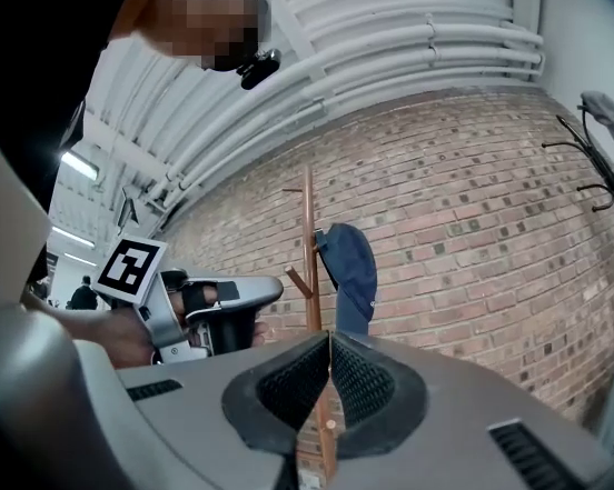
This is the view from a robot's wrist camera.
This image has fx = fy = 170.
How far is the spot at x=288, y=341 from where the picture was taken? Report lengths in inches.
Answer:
3.7
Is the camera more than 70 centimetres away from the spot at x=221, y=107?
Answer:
Yes.
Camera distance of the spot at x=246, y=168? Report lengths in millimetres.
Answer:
1393
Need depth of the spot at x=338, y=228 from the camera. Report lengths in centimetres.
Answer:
36.9
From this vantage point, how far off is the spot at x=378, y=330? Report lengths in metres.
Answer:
0.515
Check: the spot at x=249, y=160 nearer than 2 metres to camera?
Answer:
Yes.
